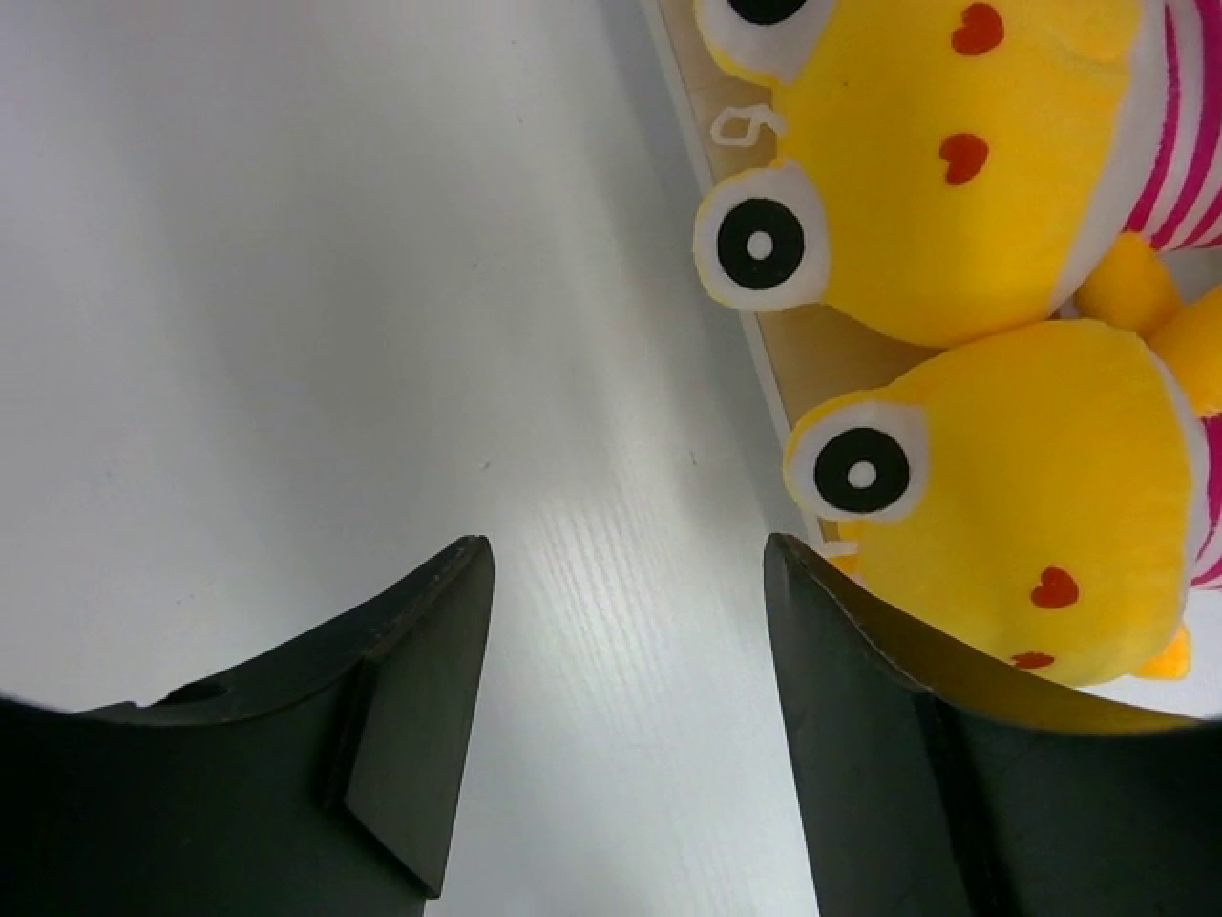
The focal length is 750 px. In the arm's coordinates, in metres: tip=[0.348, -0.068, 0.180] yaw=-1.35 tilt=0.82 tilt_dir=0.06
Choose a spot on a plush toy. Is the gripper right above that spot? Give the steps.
Plush toy: pixel (974, 151)
Spot straight below the gripper: (567, 483)
Error right in the image ≈ 0.087 m
Error up in the image ≈ 0.089 m
Image right, in the arm's axes = (cos(yaw), sin(yaw)) = (cos(-1.35), sin(-1.35)) = (0.219, -0.976)
Image up, in the arm's axes = (-sin(yaw), cos(yaw)) = (0.976, 0.219)
Move = error right * image right + error up * image up = 0.087 * (0.219, -0.976) + 0.089 * (0.976, 0.219) = (0.106, -0.065) m
Target = tip + move = (0.348, -0.068) + (0.106, -0.065) = (0.454, -0.133) m
Distance to move = sqrt(0.106^2 + (-0.065)^2) = 0.124 m
Lined up (within 0.02 m)? 0.124 >= 0.02, so no
